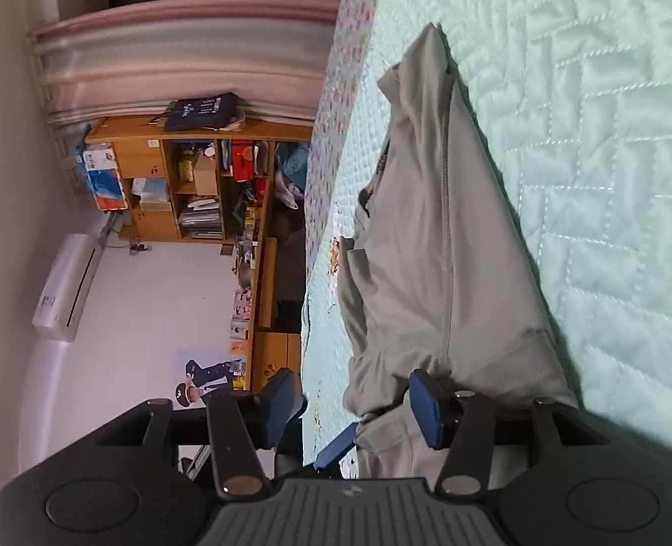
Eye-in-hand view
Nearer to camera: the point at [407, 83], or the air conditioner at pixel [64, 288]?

The point at [407, 83].

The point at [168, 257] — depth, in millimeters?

2588 mm.

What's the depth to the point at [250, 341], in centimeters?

167.4 cm.

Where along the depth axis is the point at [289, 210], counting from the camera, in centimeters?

234.5 cm.

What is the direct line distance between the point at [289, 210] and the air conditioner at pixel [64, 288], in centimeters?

169.5 cm.

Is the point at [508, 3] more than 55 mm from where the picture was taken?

Yes.

